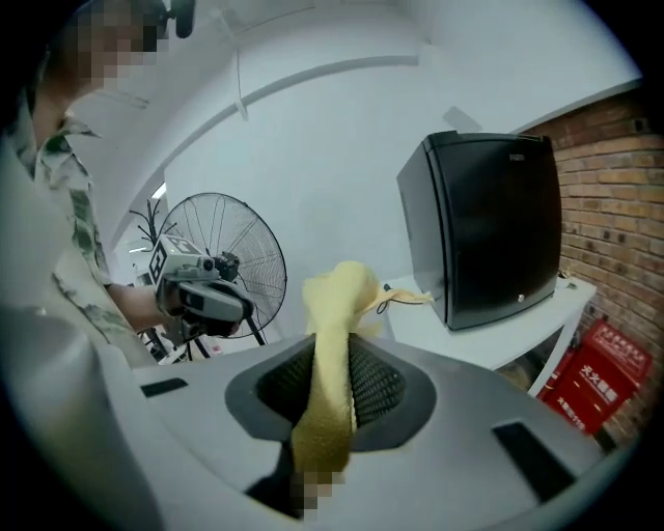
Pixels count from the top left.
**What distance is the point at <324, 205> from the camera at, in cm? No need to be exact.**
87 centimeters

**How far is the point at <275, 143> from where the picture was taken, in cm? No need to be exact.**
81 centimeters

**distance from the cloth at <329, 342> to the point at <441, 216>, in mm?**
344 millimeters

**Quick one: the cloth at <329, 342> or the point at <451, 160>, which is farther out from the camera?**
The point at <451, 160>

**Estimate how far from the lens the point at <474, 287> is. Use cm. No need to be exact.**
29 centimeters

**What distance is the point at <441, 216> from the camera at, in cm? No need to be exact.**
30 centimeters

